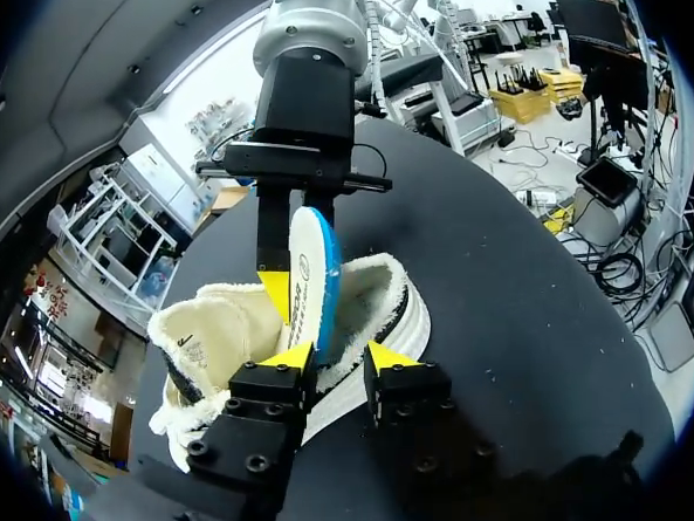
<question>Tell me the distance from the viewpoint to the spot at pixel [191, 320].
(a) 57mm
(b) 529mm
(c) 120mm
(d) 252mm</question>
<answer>c</answer>
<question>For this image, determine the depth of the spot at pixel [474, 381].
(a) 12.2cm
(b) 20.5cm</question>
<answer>a</answer>
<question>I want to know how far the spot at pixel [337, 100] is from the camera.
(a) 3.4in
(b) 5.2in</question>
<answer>b</answer>
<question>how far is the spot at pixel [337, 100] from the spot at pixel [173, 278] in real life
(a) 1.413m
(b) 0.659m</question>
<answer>b</answer>
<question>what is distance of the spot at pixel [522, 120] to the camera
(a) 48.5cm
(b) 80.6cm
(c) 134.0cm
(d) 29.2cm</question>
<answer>c</answer>
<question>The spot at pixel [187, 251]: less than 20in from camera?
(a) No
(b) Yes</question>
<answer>a</answer>
